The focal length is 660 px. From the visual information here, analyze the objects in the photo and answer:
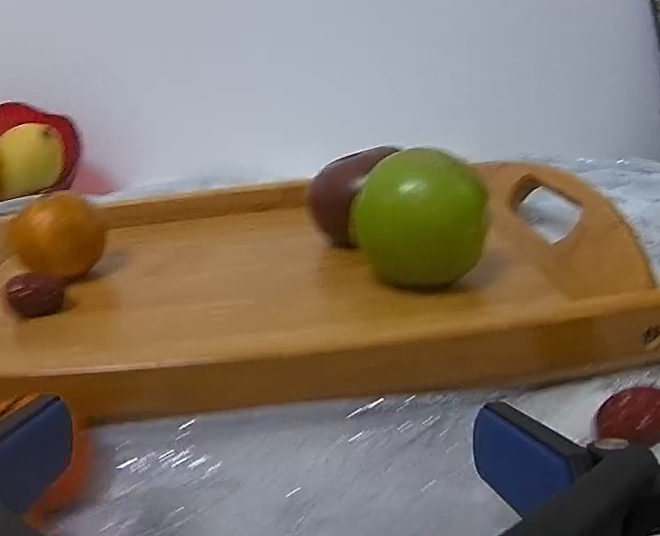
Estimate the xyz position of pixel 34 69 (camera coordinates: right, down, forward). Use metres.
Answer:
(-0.366, -0.249, 0.735)

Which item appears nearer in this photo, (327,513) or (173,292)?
(327,513)

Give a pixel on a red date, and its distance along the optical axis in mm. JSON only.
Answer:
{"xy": [34, 294], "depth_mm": 283}

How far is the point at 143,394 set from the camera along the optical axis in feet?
0.66

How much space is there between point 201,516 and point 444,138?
0.66 metres

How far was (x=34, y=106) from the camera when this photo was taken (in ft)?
2.46

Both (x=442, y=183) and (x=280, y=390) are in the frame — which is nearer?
(x=280, y=390)

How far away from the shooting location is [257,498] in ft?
0.58

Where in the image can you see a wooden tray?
(246, 325)

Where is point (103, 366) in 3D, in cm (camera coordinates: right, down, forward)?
(-7.1, 3.1, 19.6)

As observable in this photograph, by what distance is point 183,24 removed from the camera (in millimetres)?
724

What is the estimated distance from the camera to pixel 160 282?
1.061ft

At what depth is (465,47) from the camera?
733 mm

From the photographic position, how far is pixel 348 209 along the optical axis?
0.33m

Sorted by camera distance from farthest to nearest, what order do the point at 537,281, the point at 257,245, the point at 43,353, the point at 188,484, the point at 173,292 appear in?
the point at 257,245 → the point at 173,292 → the point at 537,281 → the point at 43,353 → the point at 188,484

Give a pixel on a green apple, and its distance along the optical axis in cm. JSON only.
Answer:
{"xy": [422, 230], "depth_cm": 25.6}

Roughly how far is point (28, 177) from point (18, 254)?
299 mm

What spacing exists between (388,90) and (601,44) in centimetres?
27.6

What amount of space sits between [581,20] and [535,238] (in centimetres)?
54.5

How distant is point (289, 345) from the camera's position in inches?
7.90

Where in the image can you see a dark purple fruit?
(337, 203)
